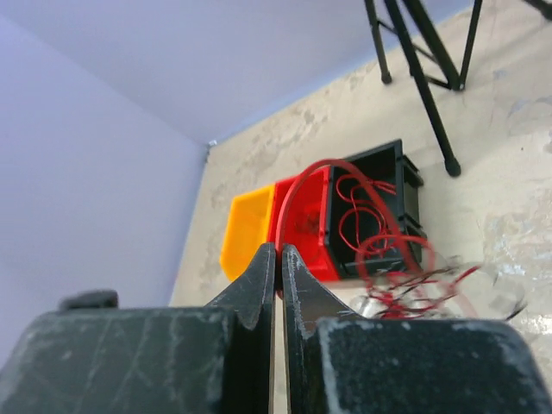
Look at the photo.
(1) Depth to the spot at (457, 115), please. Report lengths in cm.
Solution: The spot at (457, 115) sits about 51.2 centimetres away.
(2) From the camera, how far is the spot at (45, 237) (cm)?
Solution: Roughly 73.3 centimetres from the viewpoint.
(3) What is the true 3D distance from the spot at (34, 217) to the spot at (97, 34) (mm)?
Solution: It's about 445 millimetres.
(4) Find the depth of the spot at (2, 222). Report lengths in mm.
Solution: 684 millimetres, roughly.
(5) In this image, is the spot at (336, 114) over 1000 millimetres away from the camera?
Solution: Nope.
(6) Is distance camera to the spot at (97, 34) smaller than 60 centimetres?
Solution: Nope.
